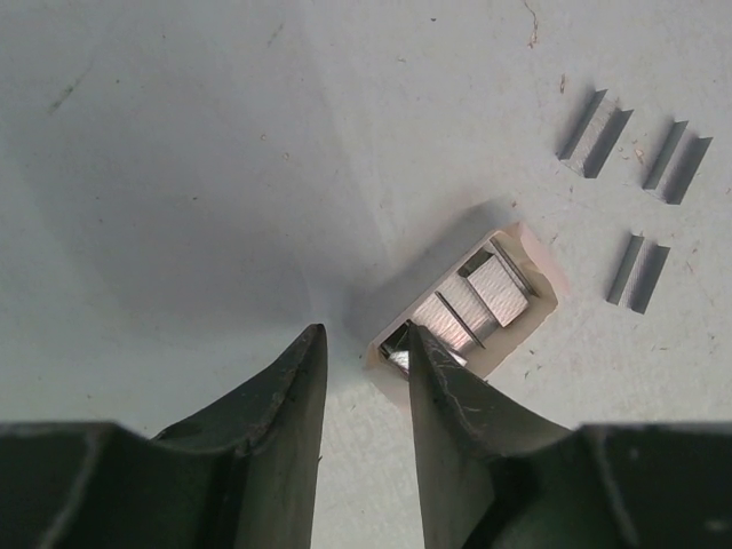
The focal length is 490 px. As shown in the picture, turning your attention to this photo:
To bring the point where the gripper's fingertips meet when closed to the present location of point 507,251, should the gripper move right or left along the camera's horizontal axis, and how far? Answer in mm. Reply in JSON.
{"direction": "right", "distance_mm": 47}

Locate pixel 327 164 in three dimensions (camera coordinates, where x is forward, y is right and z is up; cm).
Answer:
(15.0, -1.2, 3.4)

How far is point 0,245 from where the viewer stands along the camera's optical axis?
0.135 m

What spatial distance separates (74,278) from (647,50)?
197mm

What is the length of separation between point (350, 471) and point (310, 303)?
0.062 m

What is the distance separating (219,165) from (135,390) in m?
0.073

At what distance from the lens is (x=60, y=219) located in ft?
0.450

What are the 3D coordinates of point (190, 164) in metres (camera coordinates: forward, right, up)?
(0.142, -0.051, 0.032)

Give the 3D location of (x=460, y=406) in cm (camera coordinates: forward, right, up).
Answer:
(8.3, 1.6, -2.2)

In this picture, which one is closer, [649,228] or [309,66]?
[309,66]

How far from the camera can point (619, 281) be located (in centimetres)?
17.7

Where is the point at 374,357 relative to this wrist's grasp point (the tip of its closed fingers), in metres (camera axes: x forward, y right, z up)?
(0.010, 0.003, -0.009)

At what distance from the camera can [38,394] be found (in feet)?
0.473

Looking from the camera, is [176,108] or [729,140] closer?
[176,108]

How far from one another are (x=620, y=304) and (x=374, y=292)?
9.4 centimetres

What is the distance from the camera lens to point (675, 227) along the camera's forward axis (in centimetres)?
18.0

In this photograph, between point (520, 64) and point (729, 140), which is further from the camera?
point (729, 140)

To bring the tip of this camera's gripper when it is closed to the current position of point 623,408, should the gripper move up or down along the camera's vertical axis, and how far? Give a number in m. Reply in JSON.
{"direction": "down", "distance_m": 0.034}

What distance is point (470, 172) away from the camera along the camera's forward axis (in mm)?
160

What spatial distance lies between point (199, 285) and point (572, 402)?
5.53 inches

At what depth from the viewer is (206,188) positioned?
14.4cm

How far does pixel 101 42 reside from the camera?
13.2 centimetres

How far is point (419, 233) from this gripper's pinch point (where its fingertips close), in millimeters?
37

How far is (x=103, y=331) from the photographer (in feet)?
0.475

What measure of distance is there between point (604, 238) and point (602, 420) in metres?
0.071
